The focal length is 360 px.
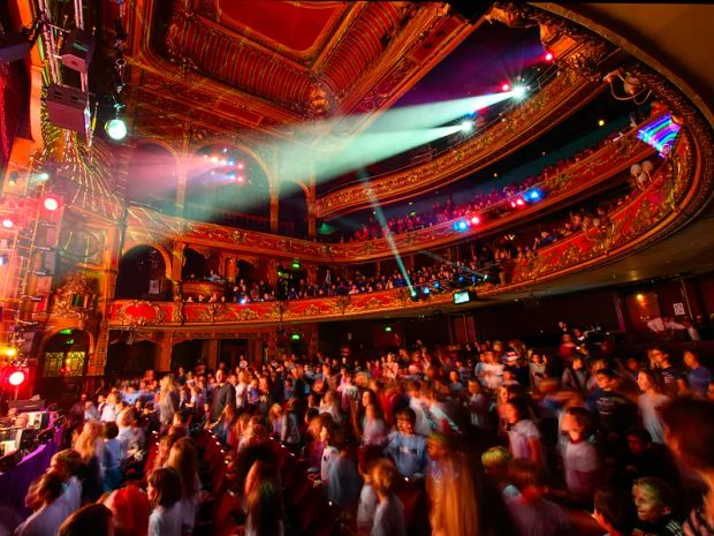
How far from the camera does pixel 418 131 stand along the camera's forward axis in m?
18.6

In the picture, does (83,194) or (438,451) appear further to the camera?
(83,194)

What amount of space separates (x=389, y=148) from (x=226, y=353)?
13157mm

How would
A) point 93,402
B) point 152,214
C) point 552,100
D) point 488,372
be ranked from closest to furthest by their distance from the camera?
point 488,372
point 93,402
point 552,100
point 152,214

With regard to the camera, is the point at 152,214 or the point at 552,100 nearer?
the point at 552,100

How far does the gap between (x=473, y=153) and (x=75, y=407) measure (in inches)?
607

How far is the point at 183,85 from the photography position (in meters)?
15.2

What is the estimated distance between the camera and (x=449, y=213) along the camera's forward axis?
1657cm

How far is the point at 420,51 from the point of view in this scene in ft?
43.7

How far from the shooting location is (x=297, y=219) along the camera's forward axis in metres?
20.7

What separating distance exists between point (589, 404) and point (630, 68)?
362 cm

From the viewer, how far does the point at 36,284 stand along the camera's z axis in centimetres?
1176

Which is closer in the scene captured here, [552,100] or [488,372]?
[488,372]

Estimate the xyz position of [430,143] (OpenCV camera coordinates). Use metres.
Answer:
(3.68, -6.30, 18.53)

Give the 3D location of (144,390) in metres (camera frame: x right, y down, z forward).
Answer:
(-5.83, 3.35, 9.82)

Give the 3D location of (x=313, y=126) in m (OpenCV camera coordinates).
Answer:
(-2.17, -7.07, 18.11)

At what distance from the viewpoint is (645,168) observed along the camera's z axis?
6937 mm

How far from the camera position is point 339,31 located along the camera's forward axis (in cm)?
1352

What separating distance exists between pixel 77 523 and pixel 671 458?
4.41 m

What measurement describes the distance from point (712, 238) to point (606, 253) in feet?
5.69

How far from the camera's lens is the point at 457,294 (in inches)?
474

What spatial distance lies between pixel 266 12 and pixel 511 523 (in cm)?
1504

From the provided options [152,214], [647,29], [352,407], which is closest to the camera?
[647,29]
